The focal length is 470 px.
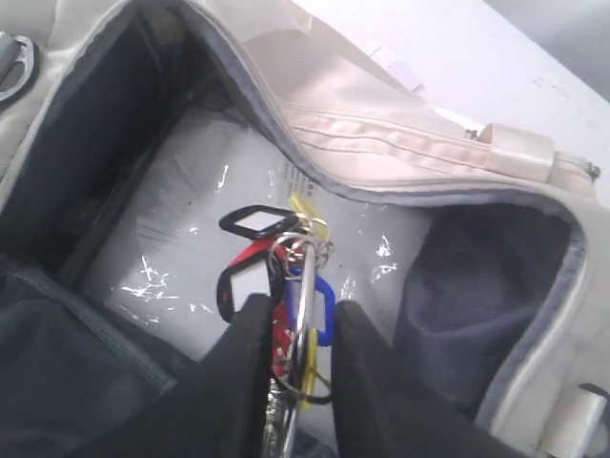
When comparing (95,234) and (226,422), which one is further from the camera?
(95,234)

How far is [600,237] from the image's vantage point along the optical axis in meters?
0.255

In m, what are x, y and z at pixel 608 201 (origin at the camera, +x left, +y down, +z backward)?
(-0.315, -0.007, -0.490)

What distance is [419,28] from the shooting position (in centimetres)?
52.4

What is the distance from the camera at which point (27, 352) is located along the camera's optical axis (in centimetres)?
28.2

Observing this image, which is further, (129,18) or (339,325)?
(129,18)

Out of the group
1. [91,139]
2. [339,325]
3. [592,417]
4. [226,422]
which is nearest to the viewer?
[226,422]

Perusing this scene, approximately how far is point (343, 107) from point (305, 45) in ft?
0.267

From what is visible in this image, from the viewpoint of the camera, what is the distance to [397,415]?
7.0 cm

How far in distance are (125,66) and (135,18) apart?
0.032m

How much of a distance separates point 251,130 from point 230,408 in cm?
31.3

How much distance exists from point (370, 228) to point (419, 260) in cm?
6.9

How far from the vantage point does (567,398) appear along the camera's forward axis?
0.252m

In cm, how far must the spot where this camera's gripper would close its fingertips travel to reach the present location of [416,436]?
5.8

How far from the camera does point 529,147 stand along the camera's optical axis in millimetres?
302

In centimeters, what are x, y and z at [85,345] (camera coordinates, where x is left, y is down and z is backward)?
(13.2, 8.2, -28.5)

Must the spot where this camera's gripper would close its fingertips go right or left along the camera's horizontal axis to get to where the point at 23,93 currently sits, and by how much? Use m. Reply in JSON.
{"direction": "left", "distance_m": 0.149}

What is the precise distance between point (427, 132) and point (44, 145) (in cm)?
23.4

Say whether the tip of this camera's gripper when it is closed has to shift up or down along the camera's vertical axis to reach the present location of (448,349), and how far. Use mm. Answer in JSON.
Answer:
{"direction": "down", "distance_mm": 49}

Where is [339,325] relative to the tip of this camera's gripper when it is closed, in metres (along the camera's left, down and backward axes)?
(-0.008, -0.007, 0.019)

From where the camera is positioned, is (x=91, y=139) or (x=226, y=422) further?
(x=91, y=139)

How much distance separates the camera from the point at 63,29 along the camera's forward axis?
260 mm

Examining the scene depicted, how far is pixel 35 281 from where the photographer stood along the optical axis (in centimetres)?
28.5

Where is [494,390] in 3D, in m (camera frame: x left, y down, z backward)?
(-0.099, 0.094, -0.246)

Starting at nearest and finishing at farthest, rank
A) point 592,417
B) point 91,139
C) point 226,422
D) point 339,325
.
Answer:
point 226,422
point 339,325
point 592,417
point 91,139

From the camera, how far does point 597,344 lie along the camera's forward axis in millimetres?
260

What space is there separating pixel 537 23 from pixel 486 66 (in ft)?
0.492
